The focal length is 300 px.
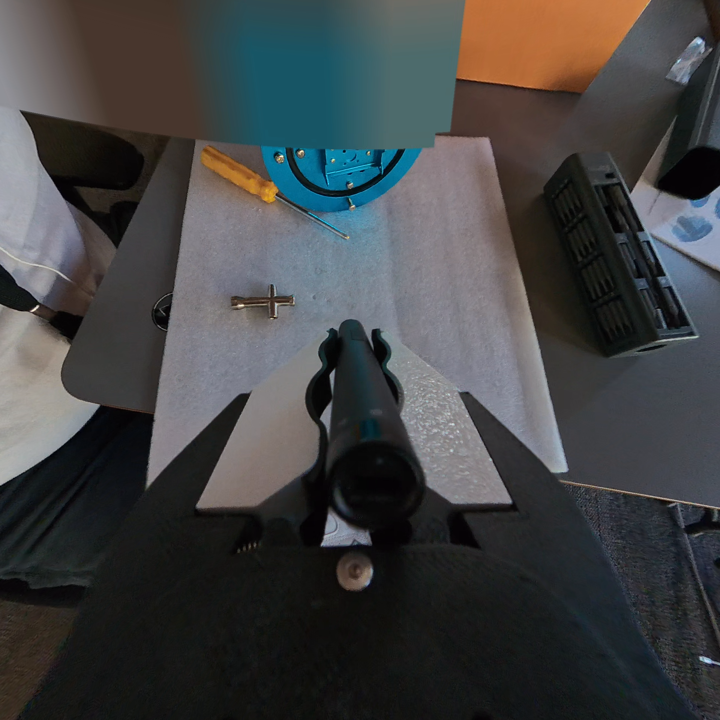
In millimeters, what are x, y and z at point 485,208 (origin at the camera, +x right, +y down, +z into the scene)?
(114, -138, 275)

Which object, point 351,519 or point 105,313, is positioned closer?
point 351,519

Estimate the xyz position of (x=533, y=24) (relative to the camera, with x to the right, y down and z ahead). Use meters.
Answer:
(0.161, -0.311, 0.280)

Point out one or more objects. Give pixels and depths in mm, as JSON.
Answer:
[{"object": "grey table", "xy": [584, 409], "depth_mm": 227}]

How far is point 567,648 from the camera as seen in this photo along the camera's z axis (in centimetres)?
4.2

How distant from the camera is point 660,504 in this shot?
0.891 m

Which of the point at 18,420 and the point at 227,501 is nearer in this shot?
the point at 227,501

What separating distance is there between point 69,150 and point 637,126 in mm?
665

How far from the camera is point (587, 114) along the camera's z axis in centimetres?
32.4

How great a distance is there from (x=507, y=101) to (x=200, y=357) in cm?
40.1

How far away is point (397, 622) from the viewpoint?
44mm

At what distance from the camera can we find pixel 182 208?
10.18 inches

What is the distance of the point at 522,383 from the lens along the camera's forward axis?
227mm

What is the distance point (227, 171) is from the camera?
0.252 metres

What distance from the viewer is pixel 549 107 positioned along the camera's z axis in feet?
1.064

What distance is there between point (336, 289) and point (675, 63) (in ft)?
1.656

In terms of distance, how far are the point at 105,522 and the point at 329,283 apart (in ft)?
1.051

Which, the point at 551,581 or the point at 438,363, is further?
the point at 438,363
